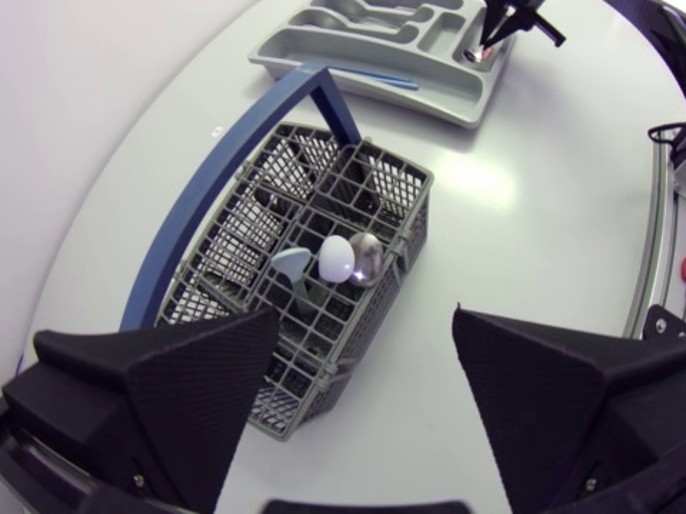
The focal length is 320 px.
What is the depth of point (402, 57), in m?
0.402
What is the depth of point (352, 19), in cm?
49.6
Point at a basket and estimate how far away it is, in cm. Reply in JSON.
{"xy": [323, 186], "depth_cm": 23.8}
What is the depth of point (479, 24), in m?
0.435
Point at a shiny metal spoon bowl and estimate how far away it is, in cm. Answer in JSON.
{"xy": [365, 242], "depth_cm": 19.6}
